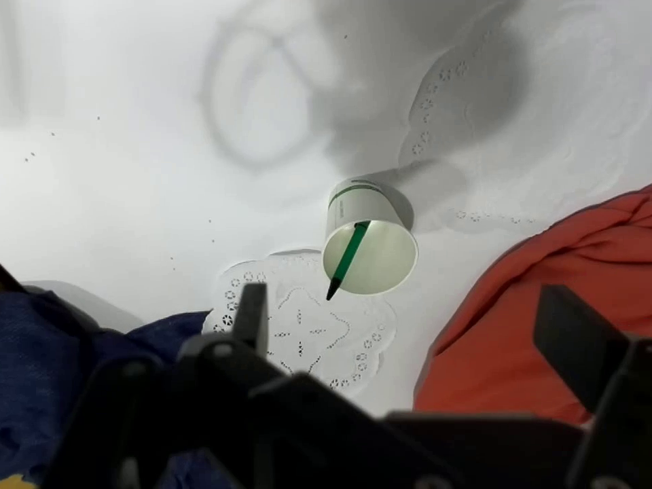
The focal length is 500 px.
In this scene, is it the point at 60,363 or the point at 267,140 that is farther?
the point at 60,363

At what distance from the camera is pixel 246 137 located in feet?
1.625

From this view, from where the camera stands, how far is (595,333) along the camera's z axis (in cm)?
13.0

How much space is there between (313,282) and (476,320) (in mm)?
209

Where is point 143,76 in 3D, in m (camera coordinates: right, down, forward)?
(-0.169, -0.156, 0.456)

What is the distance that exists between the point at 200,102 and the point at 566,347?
0.414 m

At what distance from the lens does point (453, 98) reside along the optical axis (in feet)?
1.606

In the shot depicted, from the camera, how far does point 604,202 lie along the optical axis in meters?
0.570

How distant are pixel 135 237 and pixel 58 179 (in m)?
0.097

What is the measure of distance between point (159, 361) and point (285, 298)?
173 millimetres

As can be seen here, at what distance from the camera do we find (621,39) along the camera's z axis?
1.542 ft

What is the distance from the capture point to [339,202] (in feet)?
1.587

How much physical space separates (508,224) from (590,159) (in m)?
0.105

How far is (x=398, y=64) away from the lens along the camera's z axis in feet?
1.536

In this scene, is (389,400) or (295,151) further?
(389,400)

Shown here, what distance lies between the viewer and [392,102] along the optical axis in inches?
19.20

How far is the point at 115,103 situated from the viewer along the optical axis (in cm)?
46.7

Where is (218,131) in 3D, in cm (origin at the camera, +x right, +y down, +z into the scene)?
(-10.7, -11.2, 49.0)

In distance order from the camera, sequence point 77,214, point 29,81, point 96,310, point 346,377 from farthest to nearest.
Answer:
point 346,377 > point 96,310 > point 77,214 > point 29,81

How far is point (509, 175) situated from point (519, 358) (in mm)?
229

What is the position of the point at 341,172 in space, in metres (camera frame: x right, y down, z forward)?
(0.016, -0.075, 0.525)

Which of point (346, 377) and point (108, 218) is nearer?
point (108, 218)

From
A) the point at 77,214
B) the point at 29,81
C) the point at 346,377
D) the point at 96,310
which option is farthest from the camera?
the point at 346,377
